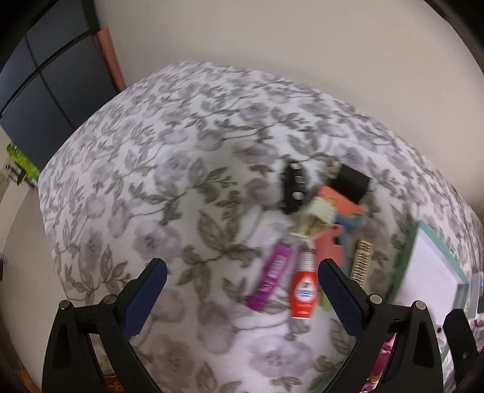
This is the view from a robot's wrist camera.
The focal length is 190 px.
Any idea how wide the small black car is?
about 33 mm

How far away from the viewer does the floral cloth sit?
about 261 mm

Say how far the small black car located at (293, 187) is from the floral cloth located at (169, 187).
about 175 mm

